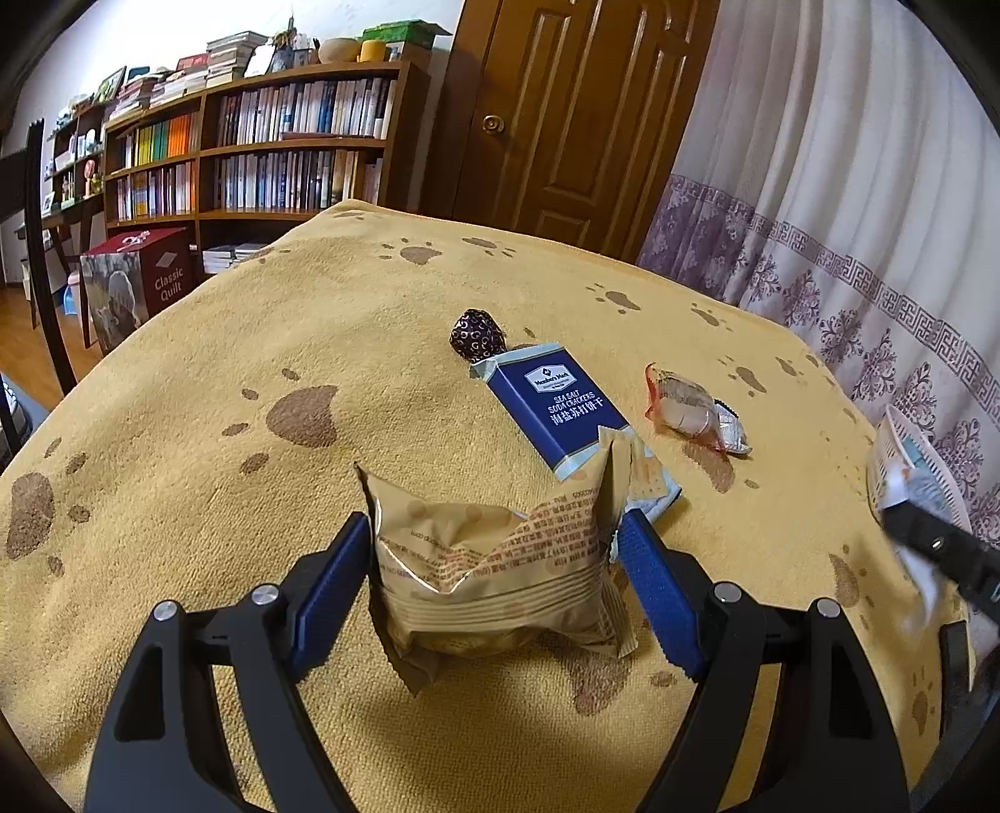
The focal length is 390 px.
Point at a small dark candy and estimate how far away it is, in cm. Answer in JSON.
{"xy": [477, 337], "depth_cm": 23.3}
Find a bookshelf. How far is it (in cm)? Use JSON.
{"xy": [272, 147], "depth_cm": 89.5}
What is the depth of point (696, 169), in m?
0.81
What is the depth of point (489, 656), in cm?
11.8
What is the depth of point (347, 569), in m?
0.08
